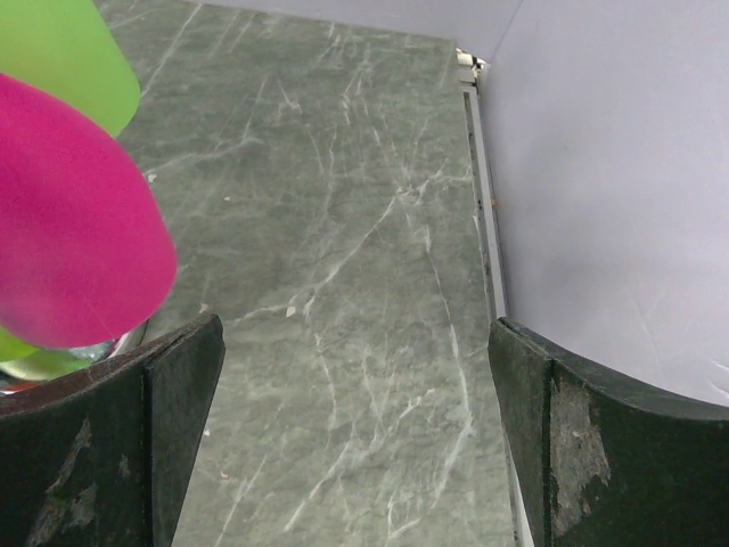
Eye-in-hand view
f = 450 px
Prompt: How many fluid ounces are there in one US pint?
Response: 16 fluid ounces

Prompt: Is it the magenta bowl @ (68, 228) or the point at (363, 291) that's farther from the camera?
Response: the point at (363, 291)

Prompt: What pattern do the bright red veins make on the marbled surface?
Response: The veins are whitish, not red

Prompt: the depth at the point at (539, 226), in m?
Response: about 0.462 metres

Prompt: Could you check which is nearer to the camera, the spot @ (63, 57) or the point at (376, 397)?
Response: the spot @ (63, 57)

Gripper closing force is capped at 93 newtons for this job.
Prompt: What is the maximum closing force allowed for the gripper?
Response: The closing force is capped at 93 newtons.

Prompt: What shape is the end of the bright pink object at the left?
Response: Rounded, like a dome

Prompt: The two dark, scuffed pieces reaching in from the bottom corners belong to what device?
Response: Gripper

